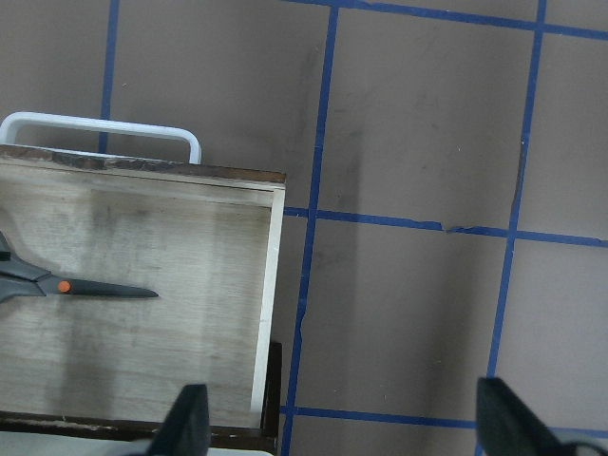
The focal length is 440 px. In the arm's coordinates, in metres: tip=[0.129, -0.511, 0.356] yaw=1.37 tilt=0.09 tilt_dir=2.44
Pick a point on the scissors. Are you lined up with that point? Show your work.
Scissors: at (22, 279)
Where the gripper would land: (306, 272)
Error right in the picture: about -0.252 m
Error up in the picture: about 0.016 m
Picture right, in the arm's axes = (cos(yaw), sin(yaw)) = (cos(1.37), sin(1.37)) = (0.199, 0.980)
Picture up, in the arm's axes = (-sin(yaw), cos(yaw)) = (-0.980, 0.199)
Move = error right * picture right + error up * picture up = -0.252 * (0.199, 0.980) + 0.016 * (-0.980, 0.199) = (-0.066, -0.244) m
New position = tip + move = (0.129, -0.511) + (-0.066, -0.244) = (0.063, -0.755) m
Length of the move = sqrt((-0.066)^2 + (-0.244)^2) = 0.253 m
Lined up (within 0.02 m)? 0.253 >= 0.02, so no
